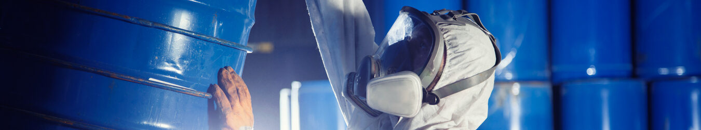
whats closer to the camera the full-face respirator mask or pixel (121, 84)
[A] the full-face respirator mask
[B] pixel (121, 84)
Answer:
B
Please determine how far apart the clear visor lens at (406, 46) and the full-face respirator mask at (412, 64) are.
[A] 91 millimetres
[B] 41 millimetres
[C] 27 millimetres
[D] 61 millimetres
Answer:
B
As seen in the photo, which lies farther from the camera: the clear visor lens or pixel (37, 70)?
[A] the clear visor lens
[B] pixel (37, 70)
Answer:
A
